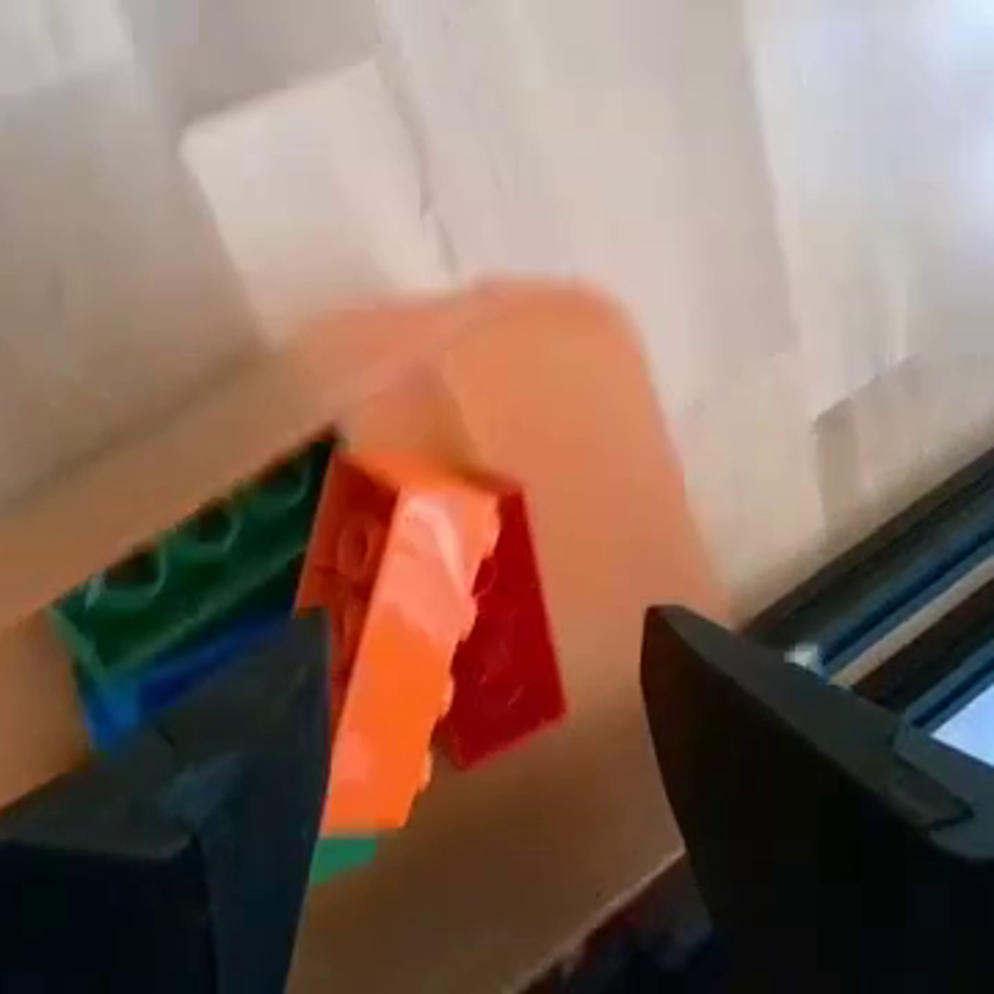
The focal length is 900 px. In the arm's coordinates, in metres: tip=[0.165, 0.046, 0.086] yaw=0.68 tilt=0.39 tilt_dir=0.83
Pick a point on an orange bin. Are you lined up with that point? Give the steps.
Orange bin: pixel (572, 374)
Where the gripper would land: (369, 523)
Error right in the image ~ 0.073 m
Error up in the image ~ 0.013 m
Image right, in the arm's axes = (cos(yaw), sin(yaw)) = (cos(0.68), sin(0.68)) = (0.778, 0.629)
Image up, in the arm's axes = (-sin(yaw), cos(yaw)) = (-0.629, 0.778)
Move = error right * image right + error up * image up = 0.073 * (0.778, 0.629) + 0.013 * (-0.629, 0.778) = (0.049, 0.056) m
Target = tip + move = (0.165, 0.046) + (0.049, 0.056) = (0.214, 0.102) m
Length of the move = sqrt(0.049**2 + 0.056**2) = 0.074 m
Lined up (within 0.02 m)? 0.074 >= 0.02, so no
